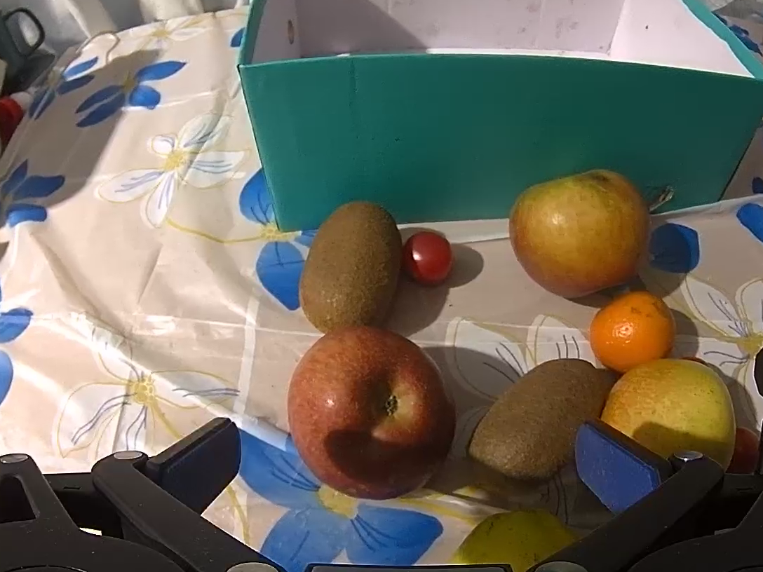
Input: how wide the red apple at 371,414 is?
Output: about 5.9 cm
Input: Checking: how far is the red apple at 371,414 from the russet apple at 578,230?
Output: about 12.0 cm
Input: Find the depth of the russet apple at 578,230.
Output: about 22.2 cm
